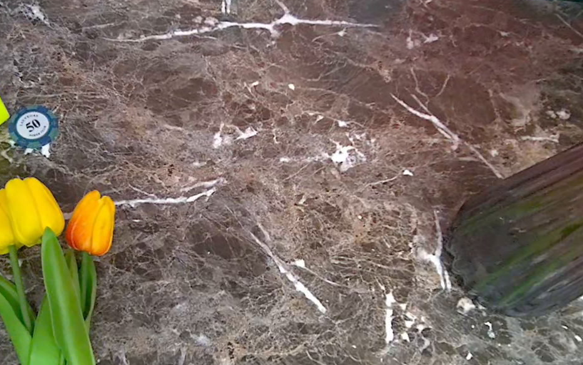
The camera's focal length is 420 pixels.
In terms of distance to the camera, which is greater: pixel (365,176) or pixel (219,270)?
pixel (365,176)
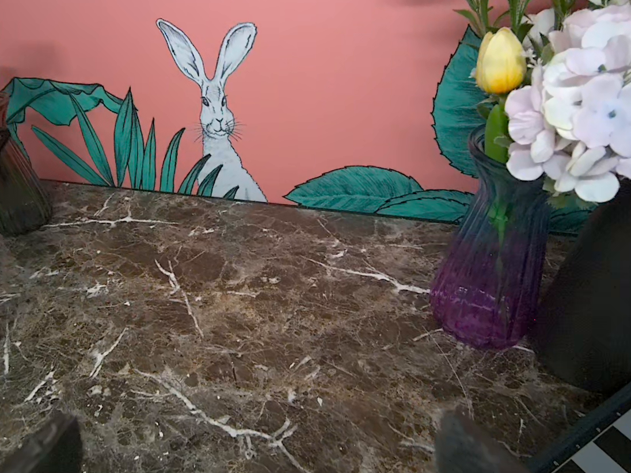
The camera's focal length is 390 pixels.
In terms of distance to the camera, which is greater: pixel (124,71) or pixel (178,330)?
pixel (124,71)
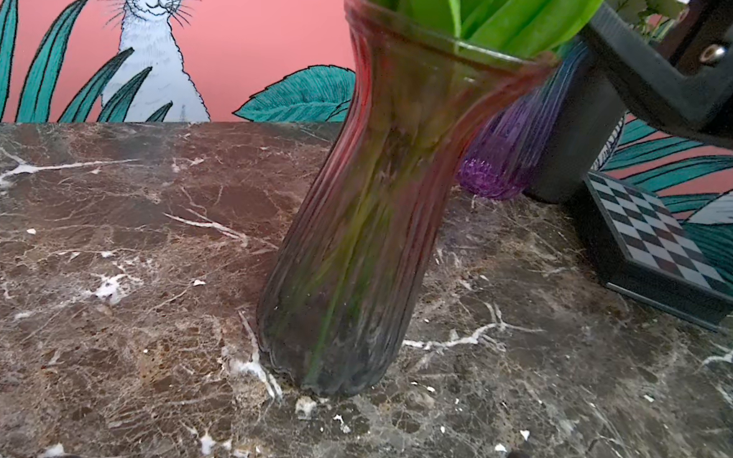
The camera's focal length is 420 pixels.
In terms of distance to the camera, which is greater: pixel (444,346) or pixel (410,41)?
pixel (444,346)
